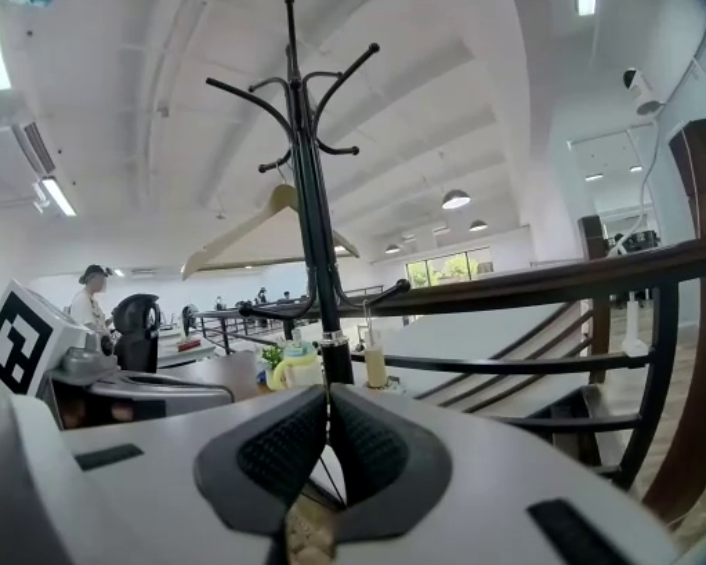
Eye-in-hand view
Between point (x=419, y=130) and point (x=241, y=192), the lens is nearest to point (x=419, y=130).
Of the two, point (x=380, y=167) and point (x=448, y=296), the one nearest the camera is point (x=448, y=296).
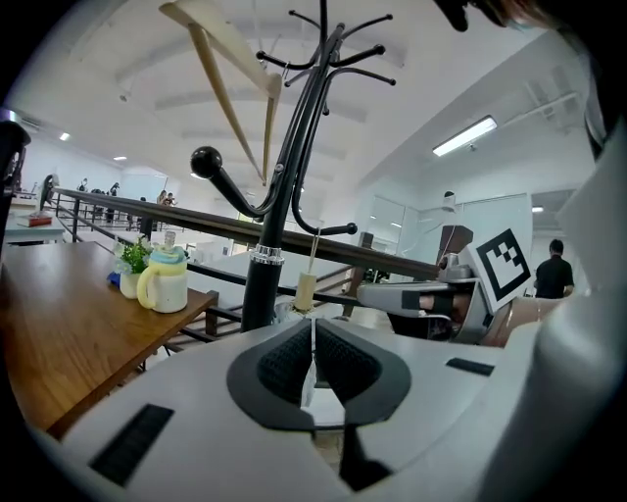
Between point (x=289, y=357) and point (x=404, y=286), the lens is nearest to point (x=289, y=357).
Of the two, point (x=404, y=367) and point (x=326, y=281), the one nearest the camera is point (x=404, y=367).
